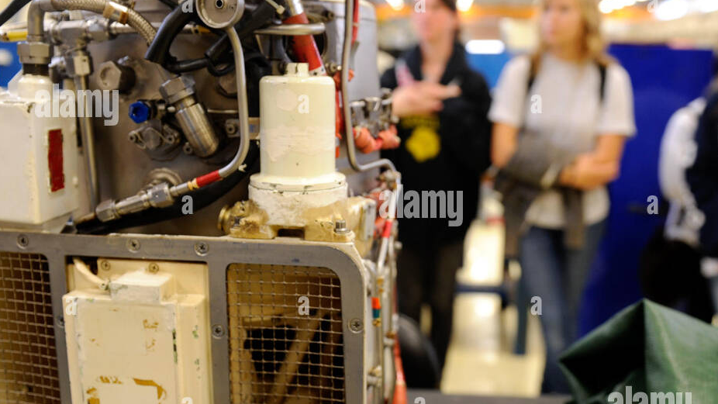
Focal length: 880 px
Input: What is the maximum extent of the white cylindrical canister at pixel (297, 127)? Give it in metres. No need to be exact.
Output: 0.13 m
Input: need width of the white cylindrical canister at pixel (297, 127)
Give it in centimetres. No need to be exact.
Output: 8 cm
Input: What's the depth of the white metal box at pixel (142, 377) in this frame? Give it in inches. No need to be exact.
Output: 37 in
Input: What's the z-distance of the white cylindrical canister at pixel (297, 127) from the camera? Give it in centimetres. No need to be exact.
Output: 93 cm
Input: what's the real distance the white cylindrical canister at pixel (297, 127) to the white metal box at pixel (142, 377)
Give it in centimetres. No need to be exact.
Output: 32 cm
